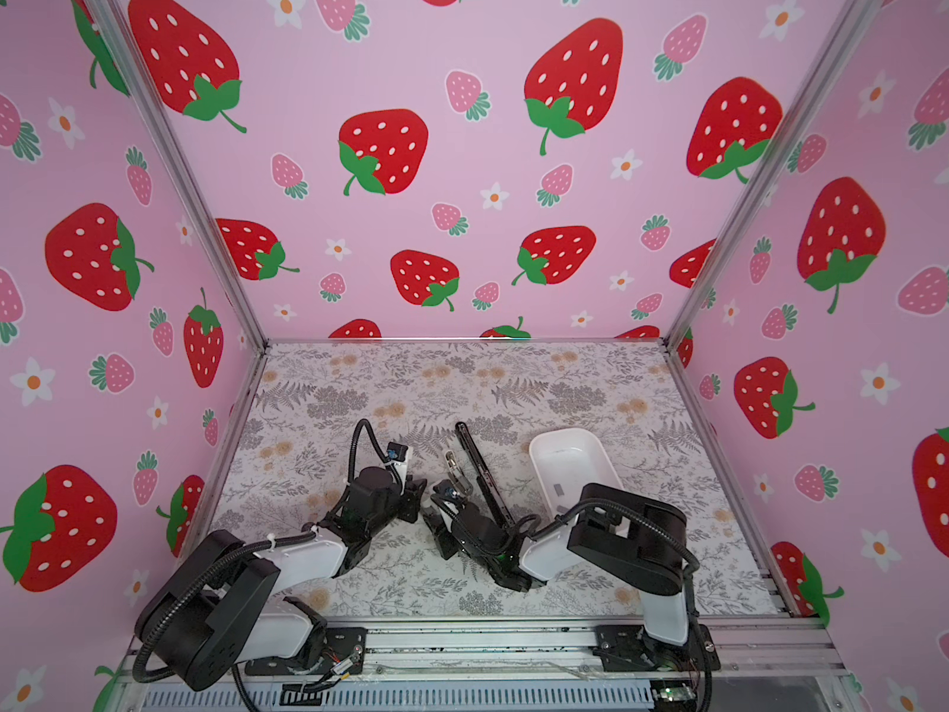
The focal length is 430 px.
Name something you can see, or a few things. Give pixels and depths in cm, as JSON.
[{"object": "aluminium base rail frame", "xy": [545, 660], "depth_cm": 74.7}]
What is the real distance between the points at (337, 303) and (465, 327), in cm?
36.4
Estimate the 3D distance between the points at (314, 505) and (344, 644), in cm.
27.8
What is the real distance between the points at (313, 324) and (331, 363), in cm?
13.4
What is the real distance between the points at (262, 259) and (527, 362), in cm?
73.2
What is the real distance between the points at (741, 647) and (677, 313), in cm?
80.2
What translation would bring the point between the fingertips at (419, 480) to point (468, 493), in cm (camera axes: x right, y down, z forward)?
10.5, 3.9, 4.2
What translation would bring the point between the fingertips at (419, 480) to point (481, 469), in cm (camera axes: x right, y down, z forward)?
13.5, -1.2, 5.8
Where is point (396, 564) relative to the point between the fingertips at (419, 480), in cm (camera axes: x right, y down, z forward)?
-4.1, 15.5, -5.0
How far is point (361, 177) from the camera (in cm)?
91.4
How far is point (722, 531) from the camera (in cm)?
89.4
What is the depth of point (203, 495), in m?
0.99
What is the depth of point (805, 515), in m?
0.81
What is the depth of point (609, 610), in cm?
79.9
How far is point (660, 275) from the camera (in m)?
1.12
